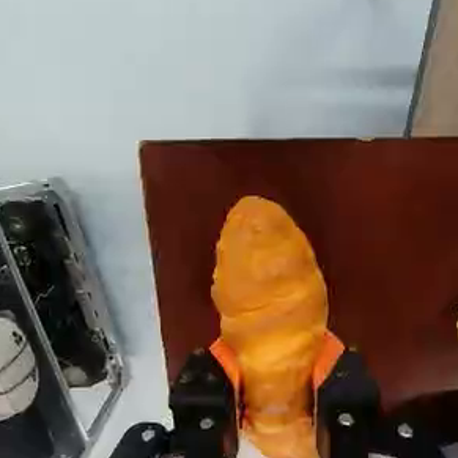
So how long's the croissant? 11.4cm
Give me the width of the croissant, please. 4.3cm
